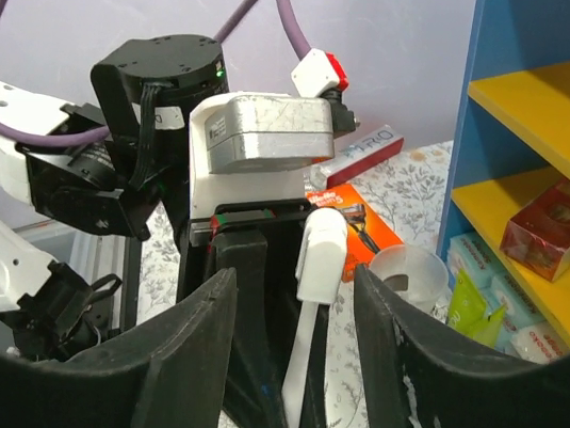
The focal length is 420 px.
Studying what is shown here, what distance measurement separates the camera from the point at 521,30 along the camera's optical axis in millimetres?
376

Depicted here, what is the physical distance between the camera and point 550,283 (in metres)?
0.37

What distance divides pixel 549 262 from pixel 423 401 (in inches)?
14.27

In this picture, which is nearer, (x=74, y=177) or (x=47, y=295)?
(x=74, y=177)

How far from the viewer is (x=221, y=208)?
19.0 centimetres

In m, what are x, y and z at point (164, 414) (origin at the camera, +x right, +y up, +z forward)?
(-0.020, -0.034, 0.071)

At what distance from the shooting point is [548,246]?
0.35 m

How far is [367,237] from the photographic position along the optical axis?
0.61 metres

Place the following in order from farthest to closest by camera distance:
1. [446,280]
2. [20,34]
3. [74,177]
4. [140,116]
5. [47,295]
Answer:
[20,34]
[47,295]
[446,280]
[74,177]
[140,116]

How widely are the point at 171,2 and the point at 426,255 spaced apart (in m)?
0.50

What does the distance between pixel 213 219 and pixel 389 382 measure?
11.7cm

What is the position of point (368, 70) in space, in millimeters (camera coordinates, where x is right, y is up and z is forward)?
(147, 251, 737)

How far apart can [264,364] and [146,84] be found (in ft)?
0.47

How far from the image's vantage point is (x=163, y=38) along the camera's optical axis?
23.4cm

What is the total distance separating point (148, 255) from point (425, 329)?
25.13 inches

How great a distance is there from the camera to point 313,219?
14.8cm

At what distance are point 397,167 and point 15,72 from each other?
63.0 centimetres

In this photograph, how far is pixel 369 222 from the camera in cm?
63.6

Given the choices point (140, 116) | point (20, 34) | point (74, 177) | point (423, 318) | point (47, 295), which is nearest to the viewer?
point (423, 318)

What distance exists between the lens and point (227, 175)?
0.605ft

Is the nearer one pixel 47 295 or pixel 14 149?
pixel 14 149

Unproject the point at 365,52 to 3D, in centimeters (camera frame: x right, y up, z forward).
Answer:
(13.9, 27.5, 71.5)

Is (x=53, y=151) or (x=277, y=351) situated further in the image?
(x=53, y=151)
